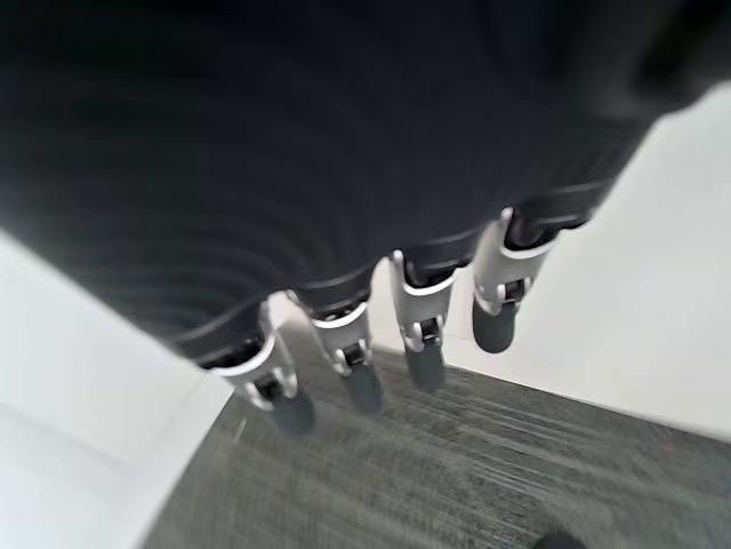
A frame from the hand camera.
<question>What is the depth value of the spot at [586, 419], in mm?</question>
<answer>approximately 349 mm</answer>
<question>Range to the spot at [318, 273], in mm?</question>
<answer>approximately 62 mm</answer>
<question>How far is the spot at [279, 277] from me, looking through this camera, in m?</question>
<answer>approximately 0.058 m</answer>
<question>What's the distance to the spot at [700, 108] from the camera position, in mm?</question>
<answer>approximately 232 mm</answer>
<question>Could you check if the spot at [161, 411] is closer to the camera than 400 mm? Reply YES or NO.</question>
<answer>NO</answer>
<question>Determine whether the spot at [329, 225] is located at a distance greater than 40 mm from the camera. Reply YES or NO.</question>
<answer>YES</answer>
